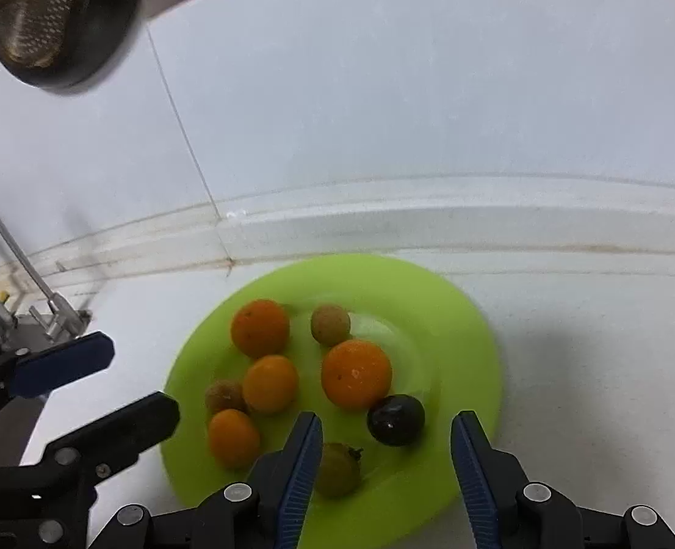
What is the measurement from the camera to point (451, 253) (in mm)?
301

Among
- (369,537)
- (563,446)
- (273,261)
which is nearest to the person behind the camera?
(369,537)

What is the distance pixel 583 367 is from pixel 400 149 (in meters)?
0.201

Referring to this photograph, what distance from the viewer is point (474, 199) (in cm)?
27.5

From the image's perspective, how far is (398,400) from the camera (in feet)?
0.588

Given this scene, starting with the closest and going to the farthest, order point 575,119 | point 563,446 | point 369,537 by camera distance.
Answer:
point 369,537
point 563,446
point 575,119

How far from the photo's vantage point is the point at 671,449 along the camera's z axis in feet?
0.437

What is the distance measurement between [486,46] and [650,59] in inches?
4.88

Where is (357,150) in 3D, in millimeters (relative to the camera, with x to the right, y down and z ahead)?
(13, -96, 279)

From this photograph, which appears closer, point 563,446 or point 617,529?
point 617,529

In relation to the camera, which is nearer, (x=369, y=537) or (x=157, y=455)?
(x=369, y=537)

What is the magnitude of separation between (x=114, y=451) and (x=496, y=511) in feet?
0.360

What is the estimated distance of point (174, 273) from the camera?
386mm

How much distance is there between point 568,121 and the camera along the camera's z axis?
219mm

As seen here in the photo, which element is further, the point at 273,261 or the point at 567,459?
the point at 273,261

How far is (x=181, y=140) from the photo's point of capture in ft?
0.982

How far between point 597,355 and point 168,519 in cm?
24.5

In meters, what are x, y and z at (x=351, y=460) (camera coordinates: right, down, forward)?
(0.005, 0.089, 0.166)

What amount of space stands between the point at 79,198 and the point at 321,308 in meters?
0.344

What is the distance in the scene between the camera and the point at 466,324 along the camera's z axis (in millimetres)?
219

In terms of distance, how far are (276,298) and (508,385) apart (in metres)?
0.177

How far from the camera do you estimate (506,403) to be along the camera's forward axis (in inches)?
7.56

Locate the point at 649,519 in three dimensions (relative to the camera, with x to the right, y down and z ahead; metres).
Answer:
(0.066, 0.051, 0.047)
